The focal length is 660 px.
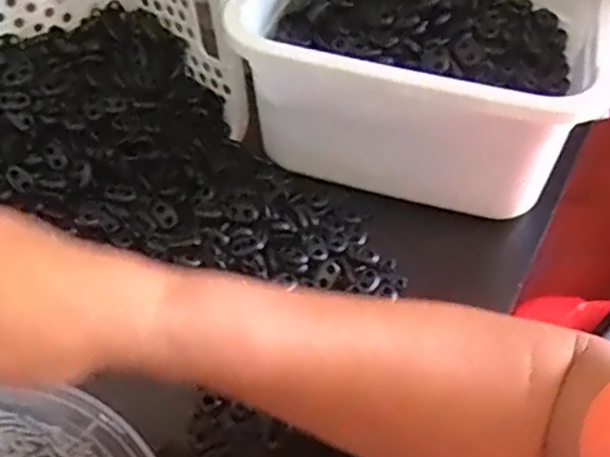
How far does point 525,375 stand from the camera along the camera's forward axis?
29.4 cm

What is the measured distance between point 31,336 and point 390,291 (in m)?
0.24

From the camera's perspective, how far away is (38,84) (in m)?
0.48

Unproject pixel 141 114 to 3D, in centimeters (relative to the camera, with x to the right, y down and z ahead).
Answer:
(-12.0, -8.4, 50.2)

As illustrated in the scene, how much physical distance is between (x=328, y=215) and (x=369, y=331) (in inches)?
7.25

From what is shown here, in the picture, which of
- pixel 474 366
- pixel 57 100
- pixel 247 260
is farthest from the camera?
pixel 57 100

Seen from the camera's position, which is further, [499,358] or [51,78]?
[51,78]

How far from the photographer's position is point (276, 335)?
0.933 feet

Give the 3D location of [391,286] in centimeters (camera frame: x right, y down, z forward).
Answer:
(5.7, 3.8, 43.8)

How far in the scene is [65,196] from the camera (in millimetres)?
465

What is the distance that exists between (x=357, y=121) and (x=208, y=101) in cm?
13.9

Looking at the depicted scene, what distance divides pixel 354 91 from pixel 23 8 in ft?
0.83

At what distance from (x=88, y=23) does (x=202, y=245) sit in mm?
212

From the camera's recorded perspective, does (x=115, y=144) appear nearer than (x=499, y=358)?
No

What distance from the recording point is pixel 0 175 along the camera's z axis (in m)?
0.46

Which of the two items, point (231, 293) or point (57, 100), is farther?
point (57, 100)

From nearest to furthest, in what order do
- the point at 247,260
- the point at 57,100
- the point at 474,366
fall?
the point at 474,366, the point at 247,260, the point at 57,100

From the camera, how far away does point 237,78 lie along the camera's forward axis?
19.87 inches

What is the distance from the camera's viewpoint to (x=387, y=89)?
1.330ft

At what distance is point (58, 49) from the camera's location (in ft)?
1.62

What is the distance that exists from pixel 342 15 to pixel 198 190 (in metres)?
0.17

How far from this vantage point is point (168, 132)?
50.4 cm

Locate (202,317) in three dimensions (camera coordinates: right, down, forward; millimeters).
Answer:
(-42, 37, 276)
